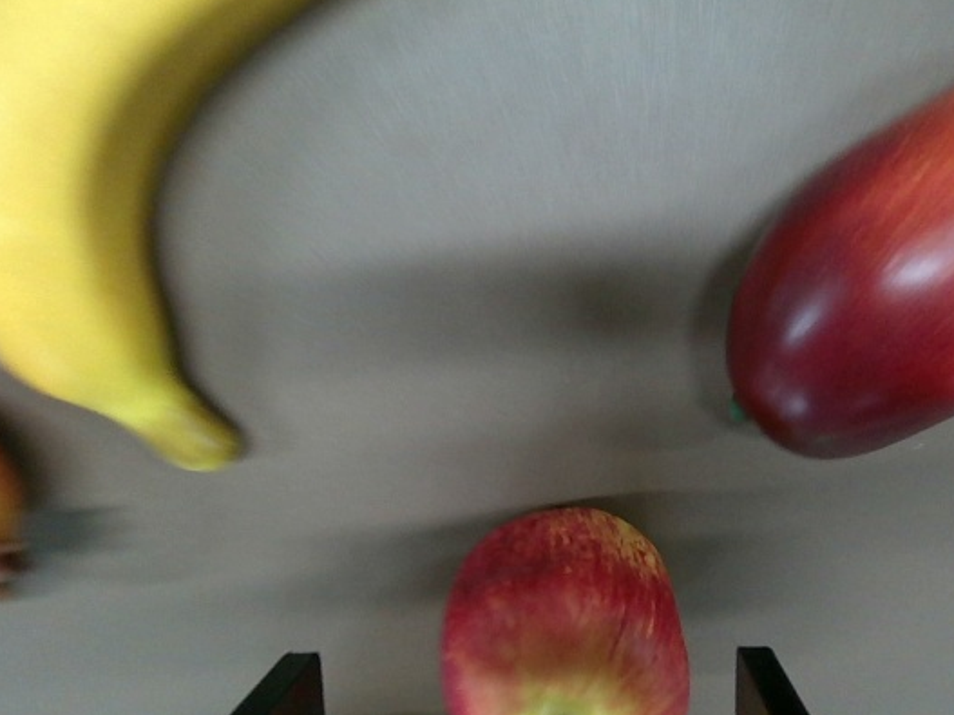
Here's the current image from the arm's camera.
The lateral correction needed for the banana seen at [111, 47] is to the left.
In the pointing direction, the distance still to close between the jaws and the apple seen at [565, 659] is 0.9 cm.
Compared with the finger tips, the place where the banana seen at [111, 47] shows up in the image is higher.
